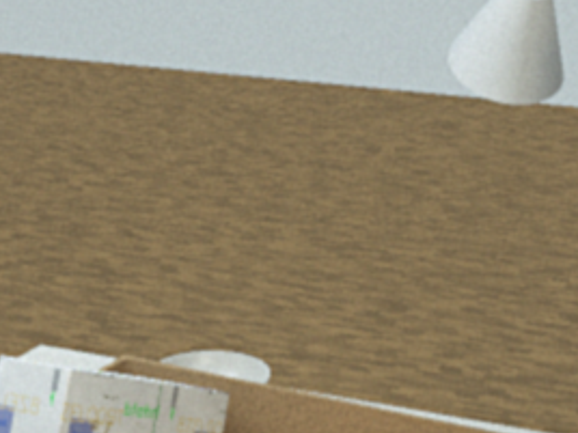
Is the box at pixel (104, 418) located more distant from the camera compared to the point at (188, 373)?
[a] Yes
[b] No
=> [b] No
Which one is less deep in the scene, the point at (76, 358) or the point at (251, 393)?
[a] the point at (76, 358)
[b] the point at (251, 393)
=> [b] the point at (251, 393)
Using depth, how far is the box at pixel (104, 418) from the point at (251, 378)? Report lengths in feet. A rough figure will do.
=> 1 foot
need distance the point at (218, 382) to the point at (78, 362)
Report lengths in feet. A rough figure will do.
=> 1 foot
From the camera's point of view, is the point at (14, 382) or the point at (78, 362) farther away?
[a] the point at (14, 382)
[b] the point at (78, 362)
=> [b] the point at (78, 362)
depth from camera for the point at (251, 378)
[a] 9 feet
[b] 5 feet
[c] 38 feet
[d] 19 feet
=> [b] 5 feet
How far off is the point at (251, 393) from the point at (76, 358)? Report lengths in feet. A rough figure will do.
=> 1 foot
Please report the distance between the lens and the point at (218, 382).
[a] 9 feet
[b] 2 feet
[c] 1 foot
[d] 4 feet
=> [d] 4 feet
